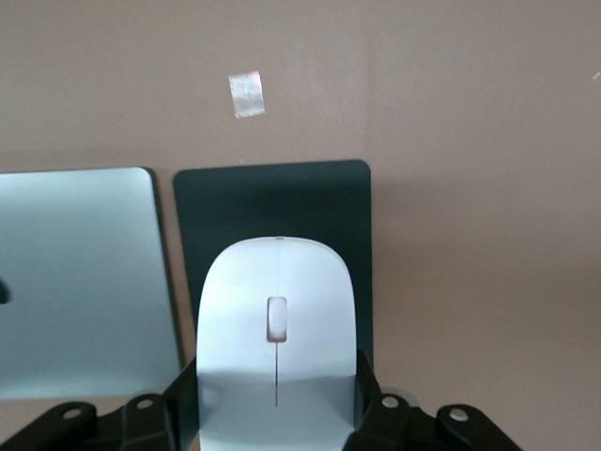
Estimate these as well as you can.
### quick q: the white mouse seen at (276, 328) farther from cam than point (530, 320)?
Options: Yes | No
No

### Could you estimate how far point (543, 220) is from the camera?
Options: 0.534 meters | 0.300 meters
0.300 meters

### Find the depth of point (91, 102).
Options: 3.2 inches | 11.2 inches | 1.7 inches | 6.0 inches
11.2 inches

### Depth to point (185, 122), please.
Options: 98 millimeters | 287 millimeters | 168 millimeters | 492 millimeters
287 millimeters

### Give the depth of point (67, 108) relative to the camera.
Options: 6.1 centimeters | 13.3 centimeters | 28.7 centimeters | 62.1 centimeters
28.7 centimeters

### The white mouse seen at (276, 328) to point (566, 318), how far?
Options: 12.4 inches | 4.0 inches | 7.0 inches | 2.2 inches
12.4 inches

